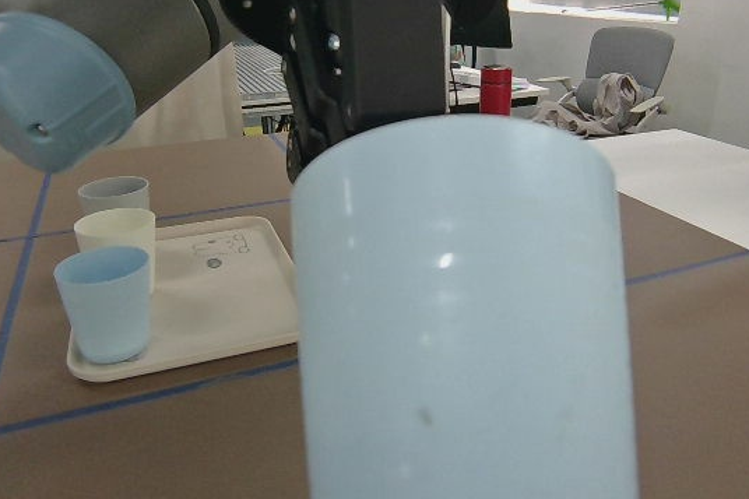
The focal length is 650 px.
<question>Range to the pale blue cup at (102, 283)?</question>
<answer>20.7 inches.</answer>
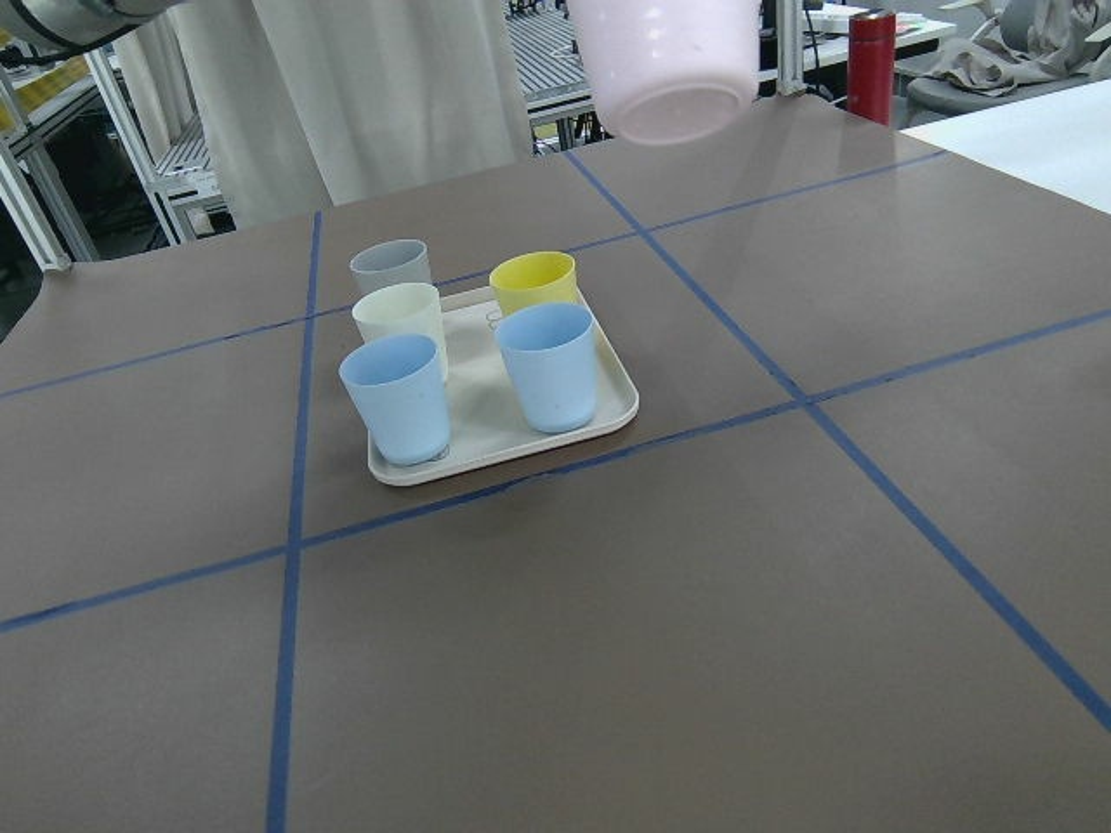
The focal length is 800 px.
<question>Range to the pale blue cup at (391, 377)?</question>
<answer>25.2 inches.</answer>
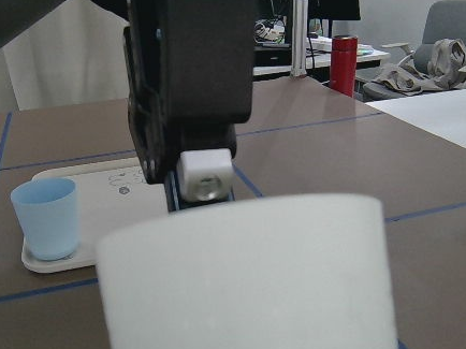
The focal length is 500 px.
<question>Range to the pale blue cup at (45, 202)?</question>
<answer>24.5 inches.</answer>
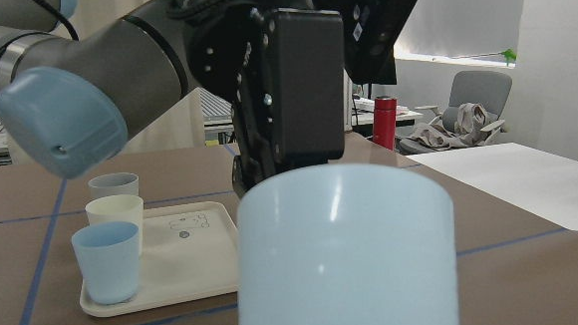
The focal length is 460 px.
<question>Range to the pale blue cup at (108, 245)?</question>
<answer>22.9 inches.</answer>
